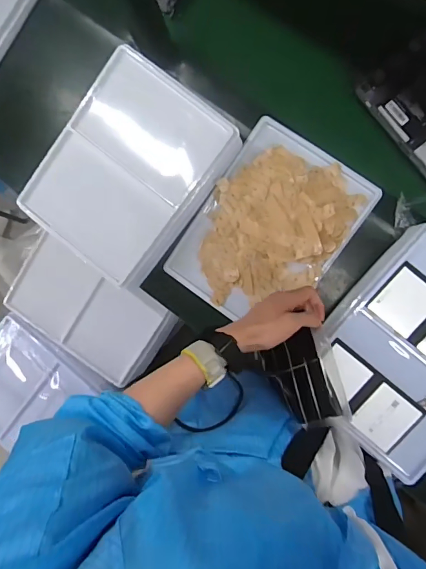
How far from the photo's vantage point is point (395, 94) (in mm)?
684

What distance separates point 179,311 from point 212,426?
27.2 centimetres

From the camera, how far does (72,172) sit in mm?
704

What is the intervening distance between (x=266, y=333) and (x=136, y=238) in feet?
1.09

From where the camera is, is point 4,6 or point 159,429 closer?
point 159,429

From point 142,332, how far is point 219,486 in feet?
1.88

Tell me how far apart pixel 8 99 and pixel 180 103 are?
1.294 ft

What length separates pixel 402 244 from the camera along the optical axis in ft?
2.10

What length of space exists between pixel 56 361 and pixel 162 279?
0.34 metres

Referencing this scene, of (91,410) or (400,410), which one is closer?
(91,410)

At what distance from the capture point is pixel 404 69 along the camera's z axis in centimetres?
66.4

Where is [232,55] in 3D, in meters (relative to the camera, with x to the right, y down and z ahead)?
(0.034, -0.409, 0.727)

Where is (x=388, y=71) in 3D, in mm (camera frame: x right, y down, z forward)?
(287, -347, 662)

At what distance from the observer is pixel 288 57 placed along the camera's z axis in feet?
2.28

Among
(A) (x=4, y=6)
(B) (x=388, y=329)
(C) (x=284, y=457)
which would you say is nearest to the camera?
(C) (x=284, y=457)

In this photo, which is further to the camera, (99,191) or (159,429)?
(99,191)

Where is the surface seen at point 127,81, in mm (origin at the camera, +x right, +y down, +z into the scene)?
(-145, -344, 687)

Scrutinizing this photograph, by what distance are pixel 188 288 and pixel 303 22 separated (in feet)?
1.59

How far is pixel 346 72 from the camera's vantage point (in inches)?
26.65

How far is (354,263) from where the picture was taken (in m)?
0.71

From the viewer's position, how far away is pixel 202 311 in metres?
0.74

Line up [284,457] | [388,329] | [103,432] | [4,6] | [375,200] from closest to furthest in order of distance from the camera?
1. [103,432]
2. [284,457]
3. [388,329]
4. [375,200]
5. [4,6]

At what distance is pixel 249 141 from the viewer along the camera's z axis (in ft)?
2.36
